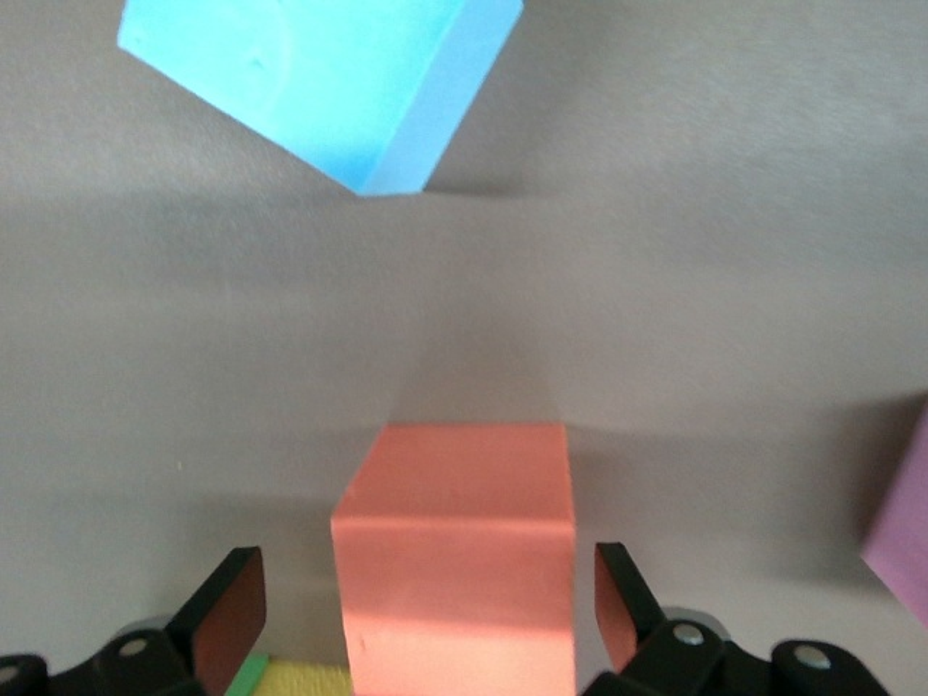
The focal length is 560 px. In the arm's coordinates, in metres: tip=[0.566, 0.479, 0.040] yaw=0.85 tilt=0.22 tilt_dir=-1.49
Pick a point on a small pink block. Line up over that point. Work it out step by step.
Small pink block: pixel (456, 528)
Spot straight below the gripper: (430, 554)
Error right in the image ≈ 0.012 m
Error up in the image ≈ 0.025 m
Image right, in the arm's axes = (cos(yaw), sin(yaw)) = (cos(0.85), sin(0.85)) = (0.660, 0.751)
Image up, in the arm's axes = (-sin(yaw), cos(yaw)) = (-0.751, 0.660)
Move = error right * image right + error up * image up = 0.012 * (0.660, 0.751) + 0.025 * (-0.751, 0.660) = (-0.011, 0.026) m
Goal = tip + move = (0.566, 0.479) + (-0.011, 0.026) = (0.555, 0.505) m
Length of the move = sqrt((-0.011)^2 + 0.026^2) = 0.028 m
Already lined up (within 0.02 m)? 0.028 >= 0.02, so no
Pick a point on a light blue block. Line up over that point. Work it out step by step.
Light blue block: pixel (363, 86)
Spot straight below the gripper: (430, 554)
Error right in the image ≈ -0.006 m
Error up in the image ≈ 0.123 m
Image right, in the arm's axes = (cos(yaw), sin(yaw)) = (cos(0.85), sin(0.85)) = (0.660, 0.751)
Image up, in the arm's axes = (-sin(yaw), cos(yaw)) = (-0.751, 0.660)
Move = error right * image right + error up * image up = -0.006 * (0.660, 0.751) + 0.123 * (-0.751, 0.660) = (-0.096, 0.077) m
Goal = tip + move = (0.566, 0.479) + (-0.096, 0.077) = (0.470, 0.556) m
Length of the move = sqrt((-0.096)^2 + 0.077^2) = 0.123 m
Already lined up (within 0.02 m)? 0.123 >= 0.02, so no
